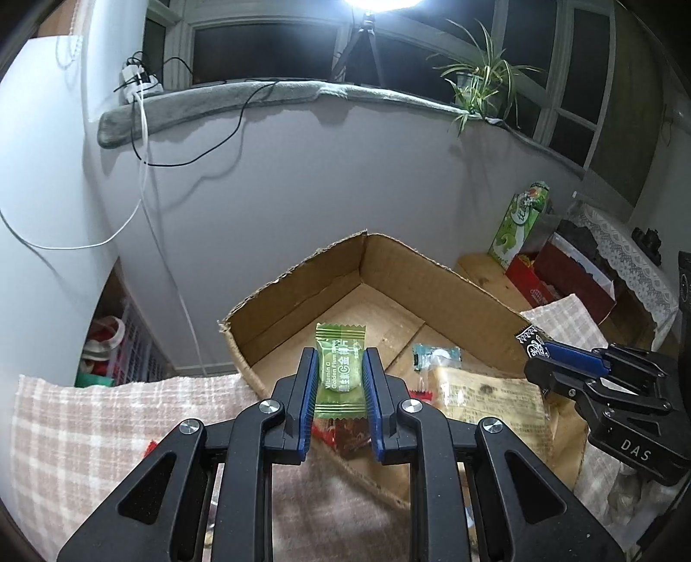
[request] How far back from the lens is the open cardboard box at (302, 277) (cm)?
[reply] Around 21 cm.
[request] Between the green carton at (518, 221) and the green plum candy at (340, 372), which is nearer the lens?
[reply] The closer one is the green plum candy.
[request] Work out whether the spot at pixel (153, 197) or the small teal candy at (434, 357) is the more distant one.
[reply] The spot at pixel (153, 197) is the more distant one.
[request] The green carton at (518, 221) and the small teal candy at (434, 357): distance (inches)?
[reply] approx 29 in
